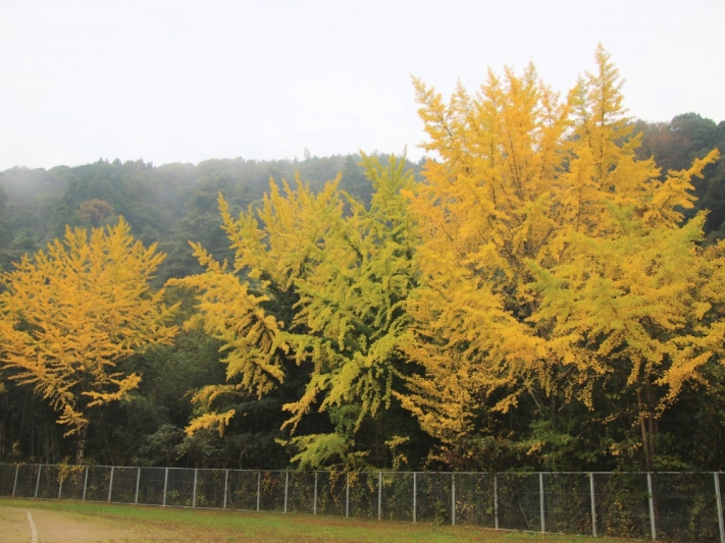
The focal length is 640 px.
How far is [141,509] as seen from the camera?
80.4 feet

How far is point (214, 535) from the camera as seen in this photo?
53.6 feet

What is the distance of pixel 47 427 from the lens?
33.1 metres

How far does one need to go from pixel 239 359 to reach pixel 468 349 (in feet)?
30.1

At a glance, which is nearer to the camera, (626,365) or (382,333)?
(626,365)

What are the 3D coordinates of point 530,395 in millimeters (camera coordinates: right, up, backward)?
(5048, -3732, -19004)

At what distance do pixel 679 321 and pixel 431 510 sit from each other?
9.29 meters

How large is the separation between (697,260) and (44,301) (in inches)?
1125

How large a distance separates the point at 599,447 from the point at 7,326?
26.2 meters

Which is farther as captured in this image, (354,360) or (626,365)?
(354,360)

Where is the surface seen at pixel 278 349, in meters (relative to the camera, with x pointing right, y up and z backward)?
(-3.09, -2.91, -23.65)

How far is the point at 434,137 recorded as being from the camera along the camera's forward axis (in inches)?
697

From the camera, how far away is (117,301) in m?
30.5

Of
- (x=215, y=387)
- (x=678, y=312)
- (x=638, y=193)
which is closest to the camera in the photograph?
(x=678, y=312)

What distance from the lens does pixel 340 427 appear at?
70.3 feet

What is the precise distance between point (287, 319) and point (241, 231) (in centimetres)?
365

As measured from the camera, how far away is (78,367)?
101 feet

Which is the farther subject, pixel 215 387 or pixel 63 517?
pixel 215 387

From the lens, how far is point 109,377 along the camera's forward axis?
30.2 meters

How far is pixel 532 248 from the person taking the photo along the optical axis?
17340 mm

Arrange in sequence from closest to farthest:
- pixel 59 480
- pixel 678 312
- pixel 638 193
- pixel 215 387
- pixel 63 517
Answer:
pixel 678 312 → pixel 638 193 → pixel 63 517 → pixel 215 387 → pixel 59 480

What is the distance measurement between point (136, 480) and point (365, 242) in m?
15.8

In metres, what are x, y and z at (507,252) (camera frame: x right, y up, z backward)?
(3.92, 0.52, -17.15)
